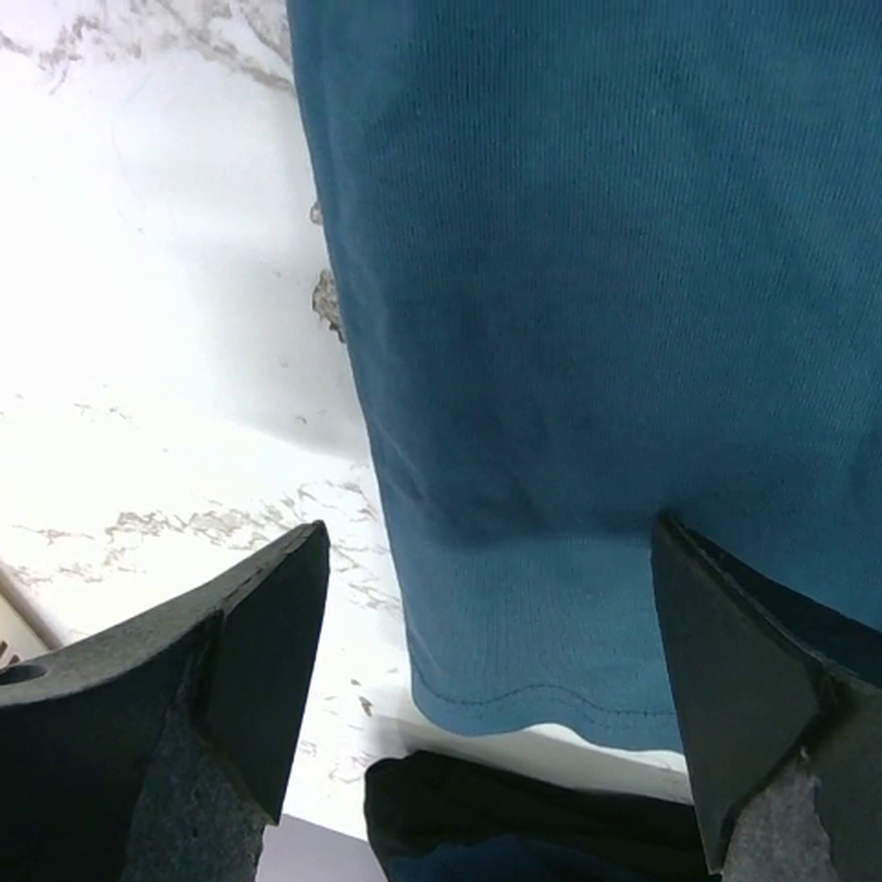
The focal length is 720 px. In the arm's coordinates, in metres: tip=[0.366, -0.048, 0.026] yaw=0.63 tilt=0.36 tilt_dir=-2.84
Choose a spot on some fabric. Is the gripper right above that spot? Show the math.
Fabric: at (719, 265)
Going straight down, the gripper lands at: (494, 519)
Offset right in the image ≈ 0.033 m
Offset up in the image ≈ 0.062 m
Image right, in the arm's axes = (cos(yaw), sin(yaw)) = (cos(0.63), sin(0.63)) = (0.808, 0.589)
Image up, in the arm's axes = (-sin(yaw), cos(yaw)) = (-0.589, 0.808)
Move = offset right · image right + offset up · image up = 0.033 · (0.808, 0.589) + 0.062 · (-0.589, 0.808) = (-0.010, 0.070) m
Goal = tip + move = (0.366, -0.048) + (-0.010, 0.070) = (0.356, 0.022) m
Distance to move = √((-0.010)² + 0.070²) = 0.071 m
Lined up (within 0.02 m)? 0.071 ≥ 0.02, so no
